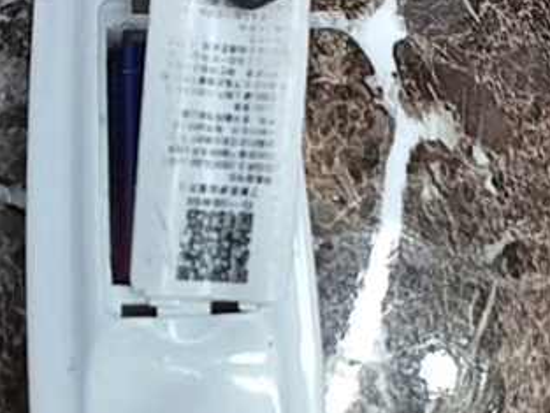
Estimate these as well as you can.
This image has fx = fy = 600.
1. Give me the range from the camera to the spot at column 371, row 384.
115 millimetres.
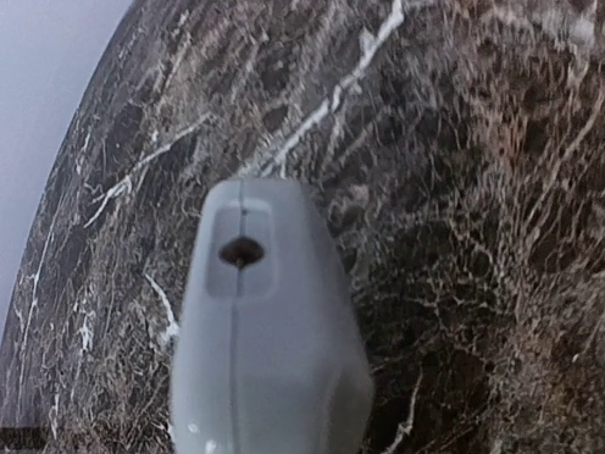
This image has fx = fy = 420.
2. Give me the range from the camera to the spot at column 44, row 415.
318 millimetres.
